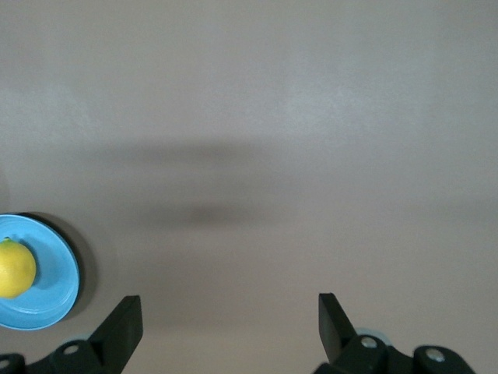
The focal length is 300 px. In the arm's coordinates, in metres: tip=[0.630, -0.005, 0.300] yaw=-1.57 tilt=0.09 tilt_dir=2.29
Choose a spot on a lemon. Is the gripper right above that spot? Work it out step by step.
Lemon: pixel (18, 265)
Going straight down, the gripper lands at: (255, 192)
Gap right in the picture ~ -0.353 m
Gap up in the picture ~ -0.100 m
Picture right, in the arm's axes = (cos(yaw), sin(yaw)) = (cos(-1.57), sin(-1.57)) = (0.001, -1.000)
Picture up, in the arm's axes = (-sin(yaw), cos(yaw)) = (1.000, 0.001)
Move = gap right * picture right + gap up * picture up = -0.353 * (0.001, -1.000) + (-0.100) * (1.000, 0.001) = (-0.100, 0.353) m
Target = tip + move = (0.630, -0.005) + (-0.100, 0.353) = (0.530, 0.348) m
Length of the move = sqrt((-0.100)**2 + 0.353**2) = 0.367 m
Lined up (within 0.02 m)? 0.367 >= 0.02, so no
